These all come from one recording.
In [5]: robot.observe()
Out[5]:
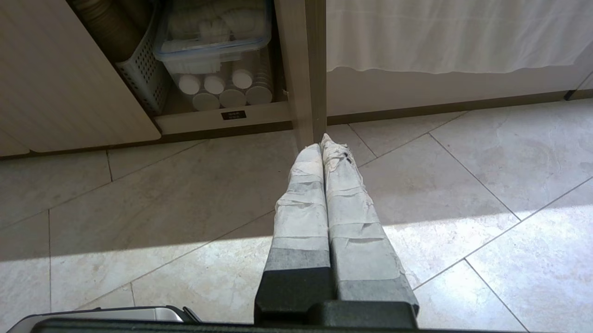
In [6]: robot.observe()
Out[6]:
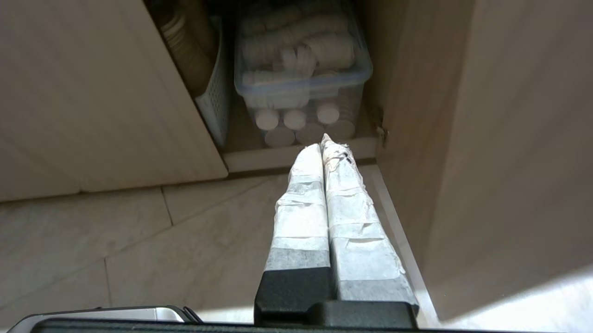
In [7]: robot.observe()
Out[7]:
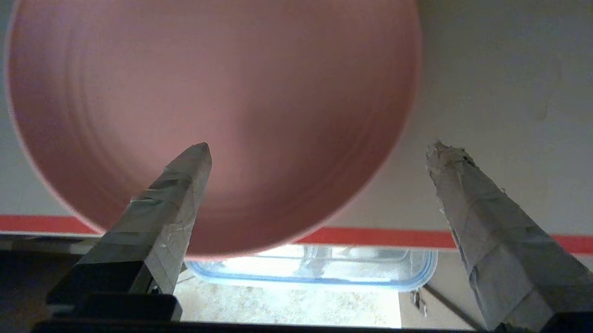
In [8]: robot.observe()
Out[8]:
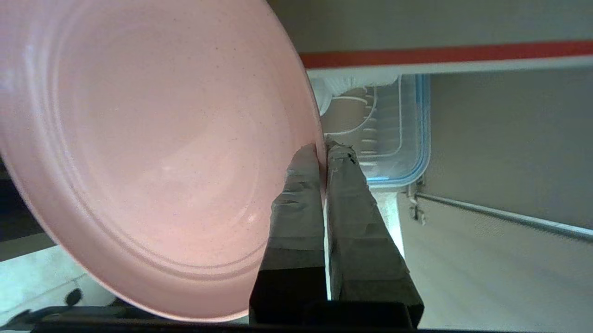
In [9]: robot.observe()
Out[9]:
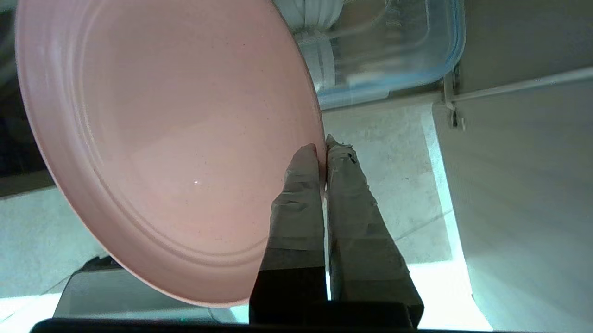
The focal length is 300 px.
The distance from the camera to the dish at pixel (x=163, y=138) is 19.8 cm.
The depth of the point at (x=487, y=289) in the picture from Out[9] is 49.8 cm.
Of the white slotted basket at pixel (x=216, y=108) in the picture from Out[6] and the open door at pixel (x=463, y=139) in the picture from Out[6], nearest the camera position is the open door.
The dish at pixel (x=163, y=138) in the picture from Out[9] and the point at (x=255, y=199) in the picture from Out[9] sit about 7.6 cm from each other.
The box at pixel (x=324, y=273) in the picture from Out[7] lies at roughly 34.9 cm from the camera.
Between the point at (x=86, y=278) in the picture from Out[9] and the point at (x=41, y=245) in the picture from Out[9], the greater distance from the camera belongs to the point at (x=41, y=245) in the picture from Out[9].
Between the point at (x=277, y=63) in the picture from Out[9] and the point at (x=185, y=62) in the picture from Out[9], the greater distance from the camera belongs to the point at (x=185, y=62) in the picture from Out[9].
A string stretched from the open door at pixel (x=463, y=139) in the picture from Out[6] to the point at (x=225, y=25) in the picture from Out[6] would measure 72.3 cm.
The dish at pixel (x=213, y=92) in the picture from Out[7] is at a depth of 17.2 cm.
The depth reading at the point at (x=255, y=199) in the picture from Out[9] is 18.4 cm.
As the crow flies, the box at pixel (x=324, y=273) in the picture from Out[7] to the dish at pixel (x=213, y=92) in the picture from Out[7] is 25.6 cm.
